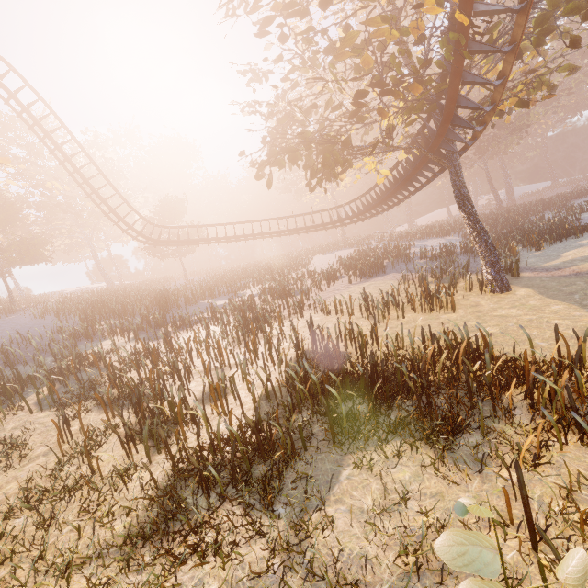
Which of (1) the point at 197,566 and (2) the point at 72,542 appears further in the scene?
(2) the point at 72,542

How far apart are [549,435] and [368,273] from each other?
56.8 feet

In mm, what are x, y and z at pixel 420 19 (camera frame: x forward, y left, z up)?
(8305, -3568, 7747)

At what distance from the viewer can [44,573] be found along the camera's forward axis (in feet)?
15.1

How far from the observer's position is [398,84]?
32.1 feet

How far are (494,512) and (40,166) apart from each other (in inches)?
1977

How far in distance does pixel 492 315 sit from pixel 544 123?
7337 cm

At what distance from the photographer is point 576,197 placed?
1554 inches

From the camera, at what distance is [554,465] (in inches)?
189

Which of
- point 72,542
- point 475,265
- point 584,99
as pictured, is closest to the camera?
point 72,542

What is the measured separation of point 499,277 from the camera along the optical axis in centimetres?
1275

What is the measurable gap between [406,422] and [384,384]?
1122 mm

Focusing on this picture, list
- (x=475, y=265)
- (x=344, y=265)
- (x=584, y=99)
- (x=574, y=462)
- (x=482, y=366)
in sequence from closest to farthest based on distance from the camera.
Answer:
(x=574, y=462) < (x=482, y=366) < (x=475, y=265) < (x=344, y=265) < (x=584, y=99)

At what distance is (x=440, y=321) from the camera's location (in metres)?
11.2

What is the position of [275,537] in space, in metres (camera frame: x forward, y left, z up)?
(4.62, 0.30, -3.84)

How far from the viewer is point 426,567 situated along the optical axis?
3916 millimetres

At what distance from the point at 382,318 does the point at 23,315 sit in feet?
114

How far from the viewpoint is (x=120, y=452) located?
727cm

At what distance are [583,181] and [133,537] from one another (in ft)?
283

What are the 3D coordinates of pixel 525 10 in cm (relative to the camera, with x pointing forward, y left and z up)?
(741, -582, 714)

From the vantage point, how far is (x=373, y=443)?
6086 millimetres

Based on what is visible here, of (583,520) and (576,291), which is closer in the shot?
(583,520)
